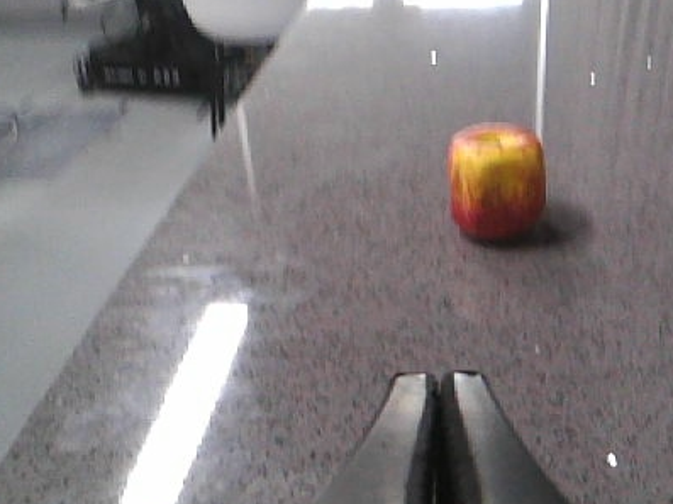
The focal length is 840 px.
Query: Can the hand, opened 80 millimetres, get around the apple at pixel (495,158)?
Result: yes
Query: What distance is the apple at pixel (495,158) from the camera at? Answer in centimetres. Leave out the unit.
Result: 52.5
